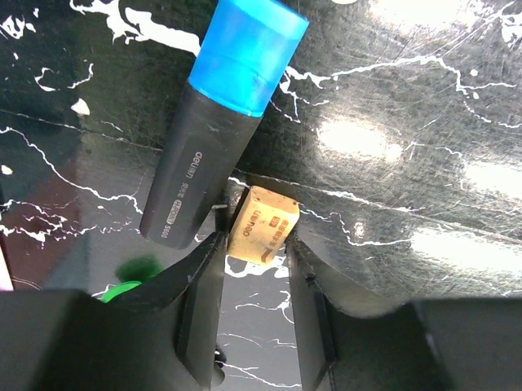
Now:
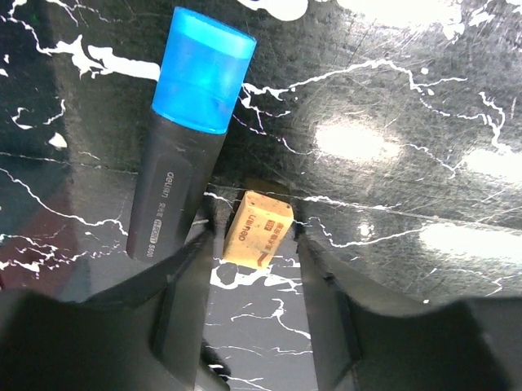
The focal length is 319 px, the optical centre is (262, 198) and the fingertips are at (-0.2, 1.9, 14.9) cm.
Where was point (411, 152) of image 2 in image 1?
[444, 156]
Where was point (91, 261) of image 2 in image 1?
[100, 236]
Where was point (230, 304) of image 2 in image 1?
[236, 292]
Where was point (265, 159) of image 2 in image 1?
[295, 148]
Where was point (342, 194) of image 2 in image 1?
[367, 192]
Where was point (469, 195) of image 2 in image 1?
[494, 206]
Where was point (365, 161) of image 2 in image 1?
[397, 161]
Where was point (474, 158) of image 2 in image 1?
[507, 168]
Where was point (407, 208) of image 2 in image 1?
[430, 212]
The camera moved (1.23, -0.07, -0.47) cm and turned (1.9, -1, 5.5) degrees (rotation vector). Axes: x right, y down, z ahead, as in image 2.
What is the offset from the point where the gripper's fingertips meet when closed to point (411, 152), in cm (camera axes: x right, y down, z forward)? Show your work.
Match in image 1: (444, 156)
Lens distortion: small
With the camera's turn undone = (444, 156) rotated by (-1.9, 1, -5.5) degrees = (446, 149)
Parallax in x = 446 − 411 = 35 px
Pixels from centre = 446 − 262 = 184 px
Depth = (focal length × move right − pixels from centre × move ahead) / parallax = (319 × 1.23 − 184 × (-0.47)) / 35 = (392.37 − (-86.48)) / 35 = 478.85 / 35 = 13.7 cm
Right of the camera = (x − centre x) × depth / focal length = (411 − 262) × 13.7 / 319 = 6.4 cm
Down from the camera = (y − centre y) × depth / focal length = (152 − 198) × 13.7 / 319 = -2.0 cm
Offset = (right, down, depth) − fingertips = (6.4, -2.0, 13.7) − (-0.2, 1.9, 14.9) = (6.6, -3.9, -1.2) cm
Would closing now pinch that exact spot? no
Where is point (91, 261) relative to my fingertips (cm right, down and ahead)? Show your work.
Match in image 1: (100, 236)
Lens distortion: small
With the camera's turn undone = (100, 236) rotated by (-1.9, 1, -5.5) degrees = (111, 261)
Parallax in x = 111 − 91 = 20 px
Pixels from centre = 111 − 262 = -151 px
Depth = (focal length × move right − pixels from centre × move ahead) / parallax = (319 × 1.23 − (-151) × (-0.47)) / 20 = (392.37 − 70.97) / 20 = 321.4 / 20 = 16.1 cm
Right of the camera = (x − centre x) × depth / focal length = (91 − 262) × 16.1 / 319 = -8.6 cm
Down from the camera = (y − centre y) × depth / focal length = (261 − 198) × 16.1 / 319 = 3.2 cm
Offset = (right, down, depth) − fingertips = (-8.6, 3.2, 16.1) − (-0.2, 1.9, 14.9) = (-8.4, 1.3, 1.2) cm
Would closing now pinch that exact spot? no
